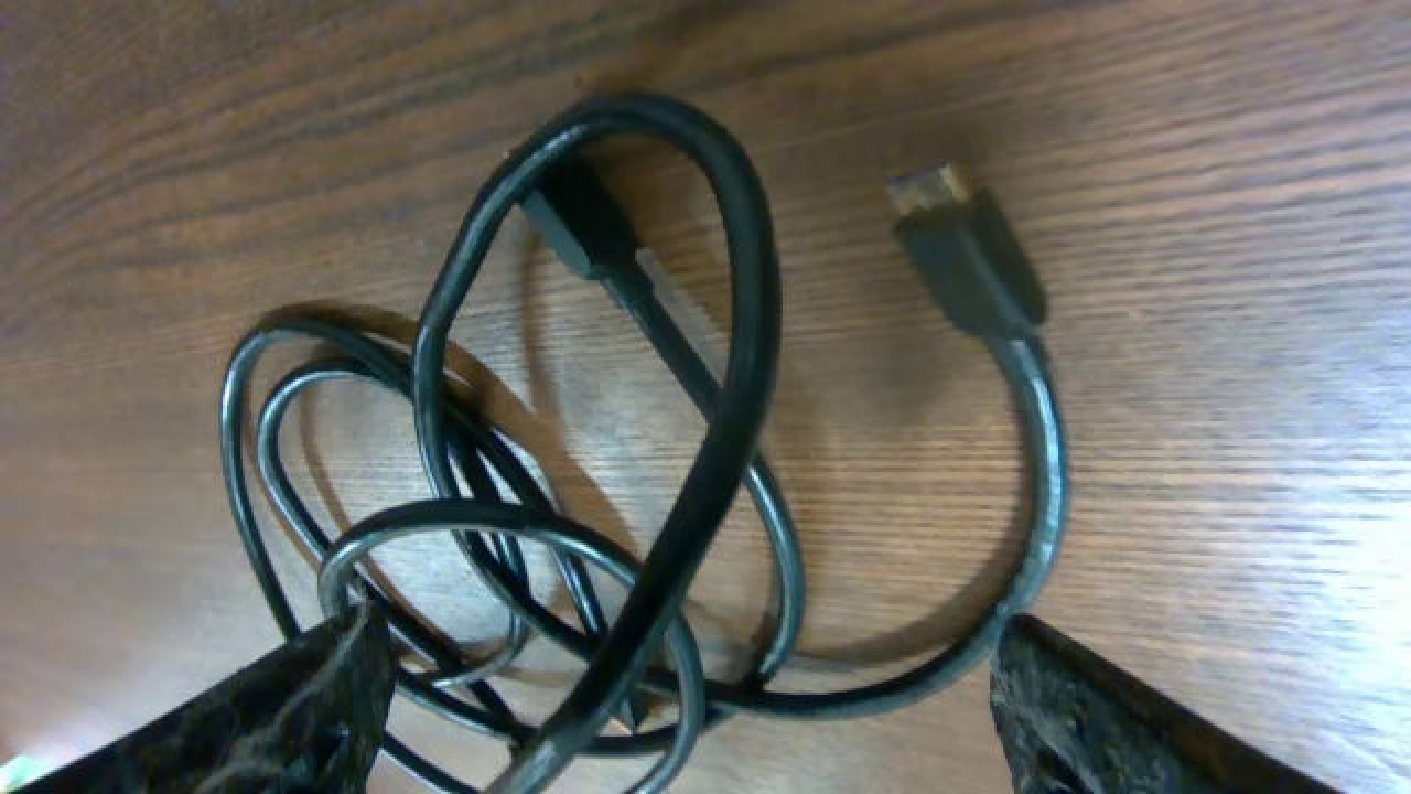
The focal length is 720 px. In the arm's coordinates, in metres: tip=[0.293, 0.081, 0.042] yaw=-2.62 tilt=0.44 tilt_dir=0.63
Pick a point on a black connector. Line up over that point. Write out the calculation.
Black connector: at (953, 230)
Spot straight below the gripper: (819, 458)
Offset right in the picture ≈ 0.019 m
Offset up in the picture ≈ 0.049 m
Picture right, in the arm's axes = (cos(yaw), sin(yaw)) = (cos(-2.62), sin(-2.62)) = (-0.867, -0.498)
Picture up, in the arm's axes = (-sin(yaw), cos(yaw)) = (0.498, -0.867)
Move = offset right * picture right + offset up * picture up = 0.019 * (-0.867, -0.498) + 0.049 * (0.498, -0.867) = (0.008, -0.052) m
Goal = tip + move = (0.293, 0.081) + (0.008, -0.052) = (0.301, 0.029) m
Length of the move = sqrt(0.008^2 + (-0.052)^2) = 0.053 m
Already lined up (within 0.02 m)? 0.053 >= 0.02, so no
